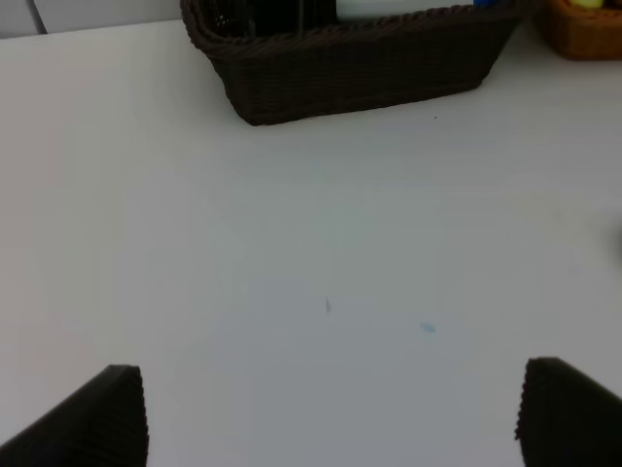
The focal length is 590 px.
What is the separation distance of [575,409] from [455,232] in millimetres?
384

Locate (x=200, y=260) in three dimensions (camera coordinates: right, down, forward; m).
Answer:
(-0.090, 0.018, 0.457)

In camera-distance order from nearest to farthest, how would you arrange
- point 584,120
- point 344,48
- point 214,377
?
point 214,377 < point 344,48 < point 584,120

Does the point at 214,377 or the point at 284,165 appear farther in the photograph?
the point at 284,165

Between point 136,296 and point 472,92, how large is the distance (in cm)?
36.5

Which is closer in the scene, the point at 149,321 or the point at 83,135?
the point at 149,321

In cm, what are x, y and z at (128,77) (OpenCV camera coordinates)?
(-18.3, -15.6, 58.1)

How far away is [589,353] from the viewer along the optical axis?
0.415m

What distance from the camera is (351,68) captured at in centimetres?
49.9

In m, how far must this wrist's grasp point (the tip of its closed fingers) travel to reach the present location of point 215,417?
0.284

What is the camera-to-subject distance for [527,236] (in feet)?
1.553

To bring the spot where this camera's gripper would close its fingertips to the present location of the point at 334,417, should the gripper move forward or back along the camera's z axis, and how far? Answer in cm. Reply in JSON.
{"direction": "forward", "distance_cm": 26.2}

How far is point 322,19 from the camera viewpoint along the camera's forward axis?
0.590m

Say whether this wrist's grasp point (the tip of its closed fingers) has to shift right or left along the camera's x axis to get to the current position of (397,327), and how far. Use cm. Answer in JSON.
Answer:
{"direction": "right", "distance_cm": 5.5}

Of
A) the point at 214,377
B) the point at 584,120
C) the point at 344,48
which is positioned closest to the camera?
the point at 214,377

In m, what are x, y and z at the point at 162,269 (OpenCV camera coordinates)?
(-0.117, 0.025, 0.451)

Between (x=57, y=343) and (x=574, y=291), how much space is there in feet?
1.233

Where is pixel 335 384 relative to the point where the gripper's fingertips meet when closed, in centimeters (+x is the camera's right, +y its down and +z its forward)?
(1.0, 6.9, 27.5)

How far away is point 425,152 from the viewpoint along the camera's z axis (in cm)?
52.7

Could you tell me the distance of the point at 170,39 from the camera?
616 millimetres

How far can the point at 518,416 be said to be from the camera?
1.271 ft

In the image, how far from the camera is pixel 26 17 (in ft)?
1.978

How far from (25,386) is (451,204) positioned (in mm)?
345

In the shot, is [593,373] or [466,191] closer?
[593,373]

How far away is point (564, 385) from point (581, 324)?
357 mm

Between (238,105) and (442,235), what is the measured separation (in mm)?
213

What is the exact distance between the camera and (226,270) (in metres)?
0.451
